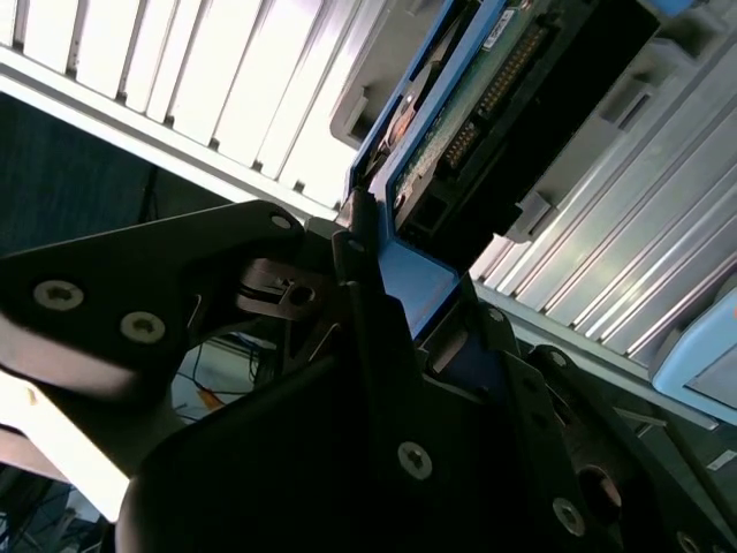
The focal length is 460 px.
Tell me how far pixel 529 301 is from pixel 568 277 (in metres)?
0.044

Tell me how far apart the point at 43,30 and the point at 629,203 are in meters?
0.501

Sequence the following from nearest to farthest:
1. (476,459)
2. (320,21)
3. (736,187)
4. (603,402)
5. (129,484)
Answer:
(129,484) < (476,459) < (603,402) < (320,21) < (736,187)

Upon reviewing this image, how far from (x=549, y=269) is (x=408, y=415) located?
1.336ft

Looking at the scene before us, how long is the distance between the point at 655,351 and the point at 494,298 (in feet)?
0.647

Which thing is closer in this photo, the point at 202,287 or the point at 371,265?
the point at 202,287

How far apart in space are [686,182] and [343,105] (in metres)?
0.305

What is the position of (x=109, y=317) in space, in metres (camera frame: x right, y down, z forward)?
(-0.040, 0.007, 0.070)

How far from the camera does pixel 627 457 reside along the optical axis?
0.099 metres

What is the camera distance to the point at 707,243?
1.398 feet

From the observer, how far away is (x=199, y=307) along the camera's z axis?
96 mm

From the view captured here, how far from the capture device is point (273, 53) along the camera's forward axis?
350 mm

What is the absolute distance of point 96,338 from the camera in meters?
0.066

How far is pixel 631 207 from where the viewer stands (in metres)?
0.409

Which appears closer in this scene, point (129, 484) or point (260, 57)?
point (129, 484)

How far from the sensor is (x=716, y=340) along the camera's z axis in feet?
1.421

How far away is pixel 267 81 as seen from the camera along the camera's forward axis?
0.361 metres

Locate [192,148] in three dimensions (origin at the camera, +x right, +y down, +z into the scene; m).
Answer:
(-0.149, -0.107, 0.389)

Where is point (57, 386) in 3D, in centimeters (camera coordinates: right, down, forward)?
(-4.6, 1.7, 6.8)

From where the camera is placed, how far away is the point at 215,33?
13.52 inches

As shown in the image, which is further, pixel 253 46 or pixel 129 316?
pixel 253 46

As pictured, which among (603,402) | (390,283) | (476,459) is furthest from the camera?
(390,283)

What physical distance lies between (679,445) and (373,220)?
1.660 metres
